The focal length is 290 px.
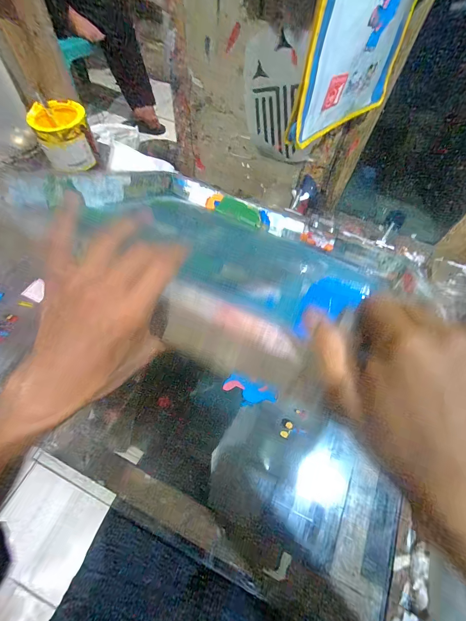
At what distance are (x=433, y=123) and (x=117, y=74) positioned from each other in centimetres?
197.0

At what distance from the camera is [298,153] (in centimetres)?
62.7

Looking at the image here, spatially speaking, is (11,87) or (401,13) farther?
(11,87)

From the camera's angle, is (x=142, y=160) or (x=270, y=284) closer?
(x=270, y=284)

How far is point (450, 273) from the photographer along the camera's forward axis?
0.640 metres

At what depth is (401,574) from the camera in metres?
0.384

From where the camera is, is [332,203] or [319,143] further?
[332,203]

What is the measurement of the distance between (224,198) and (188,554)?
0.622 meters

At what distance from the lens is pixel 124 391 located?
0.464 metres

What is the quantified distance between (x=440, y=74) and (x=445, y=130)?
0.108 m

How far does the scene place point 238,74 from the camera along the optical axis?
1.839 ft

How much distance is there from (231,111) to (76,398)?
66.0 centimetres

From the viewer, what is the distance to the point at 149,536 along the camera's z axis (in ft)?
1.383

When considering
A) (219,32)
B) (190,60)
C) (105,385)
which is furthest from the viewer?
(190,60)

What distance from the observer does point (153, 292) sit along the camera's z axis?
8.45 inches

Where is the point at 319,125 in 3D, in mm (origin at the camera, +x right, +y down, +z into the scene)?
(131, -283, 440)

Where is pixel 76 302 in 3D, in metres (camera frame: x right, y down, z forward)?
(-0.107, -0.005, 0.198)

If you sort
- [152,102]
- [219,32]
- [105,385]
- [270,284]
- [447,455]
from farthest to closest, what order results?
[152,102], [219,32], [270,284], [105,385], [447,455]

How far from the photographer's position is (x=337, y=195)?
0.763 metres

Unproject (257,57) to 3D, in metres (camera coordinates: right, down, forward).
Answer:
(0.045, -0.461, 0.525)

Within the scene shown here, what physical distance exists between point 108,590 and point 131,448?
0.552 ft

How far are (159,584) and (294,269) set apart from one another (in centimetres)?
49.4

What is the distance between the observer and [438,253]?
0.763m
